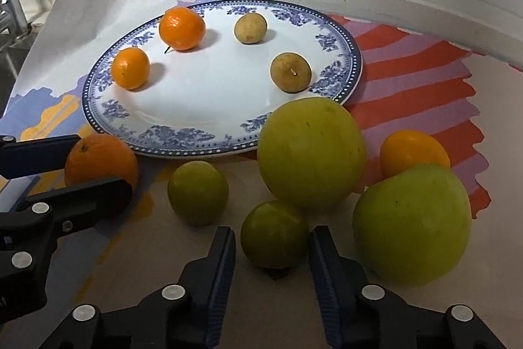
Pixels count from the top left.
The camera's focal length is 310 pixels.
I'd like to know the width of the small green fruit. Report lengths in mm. 28 millimetres.
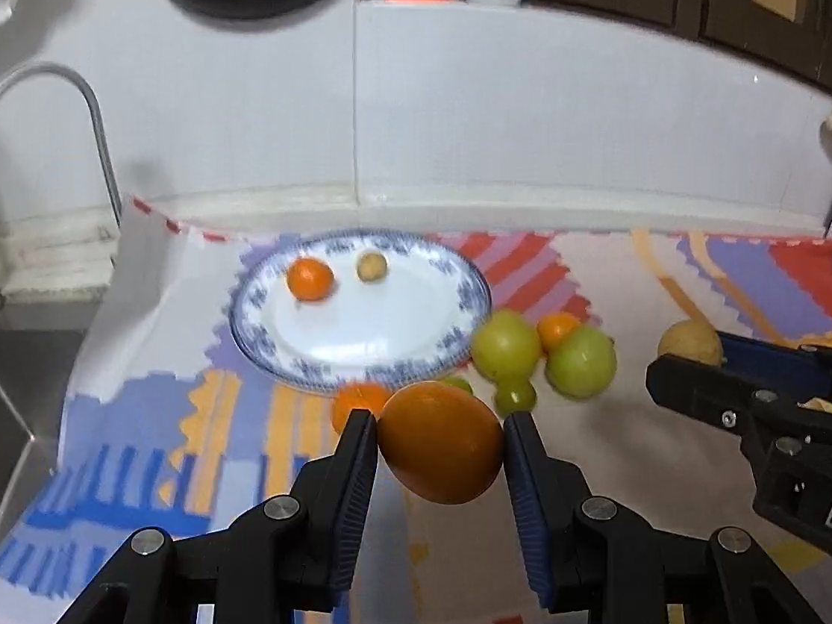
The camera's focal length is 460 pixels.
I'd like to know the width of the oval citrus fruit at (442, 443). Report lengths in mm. 34 millimetres.
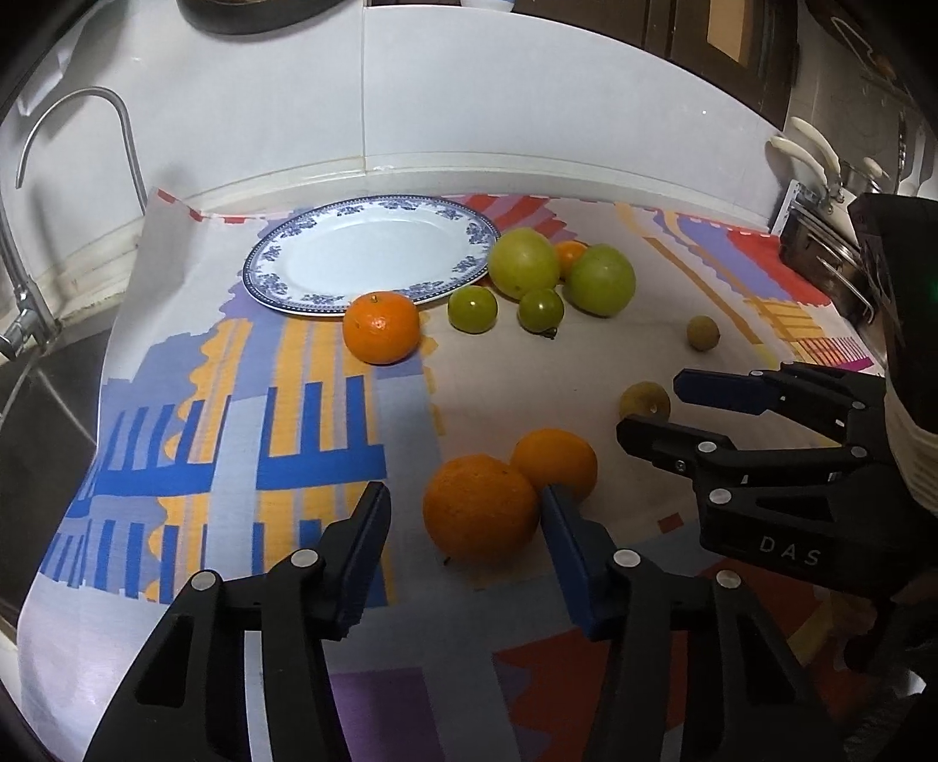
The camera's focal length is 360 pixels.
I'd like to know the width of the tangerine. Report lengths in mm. 41 millimetres.
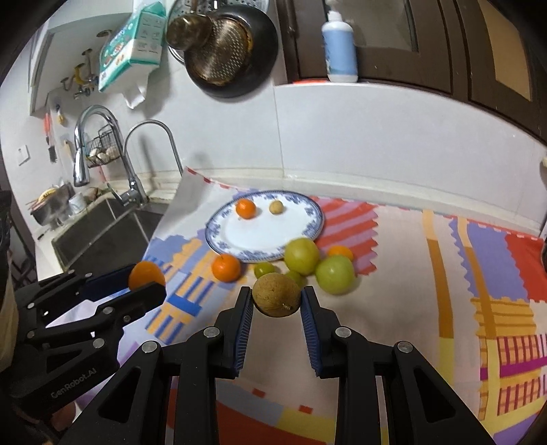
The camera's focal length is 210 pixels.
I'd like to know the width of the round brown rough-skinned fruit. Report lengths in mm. 26 millimetres.
